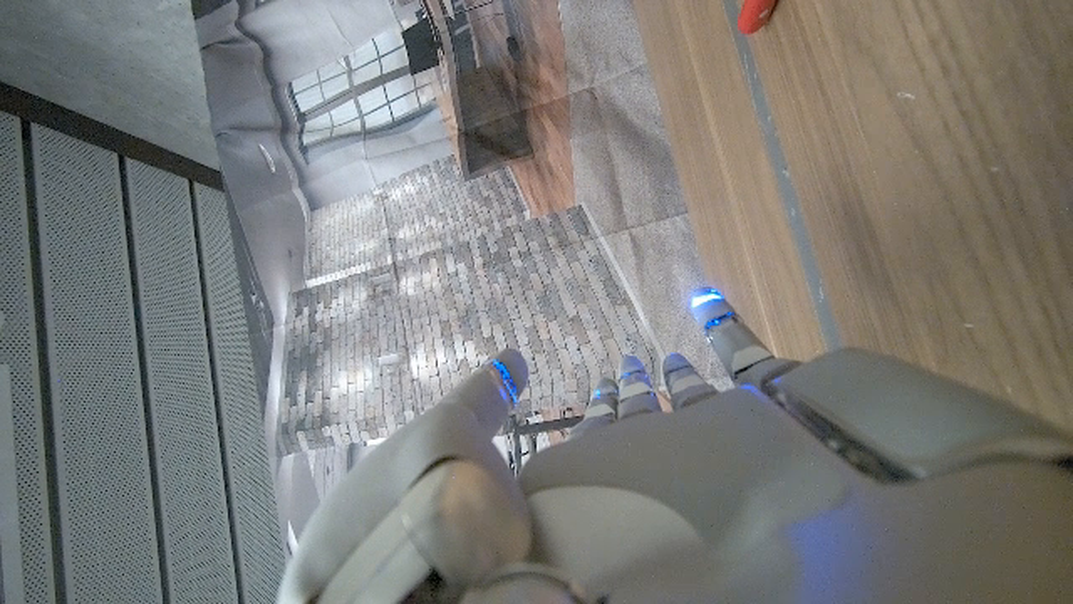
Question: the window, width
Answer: About 15.3 cm.

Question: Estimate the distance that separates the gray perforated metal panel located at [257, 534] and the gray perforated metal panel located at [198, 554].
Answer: About 17.9 cm.

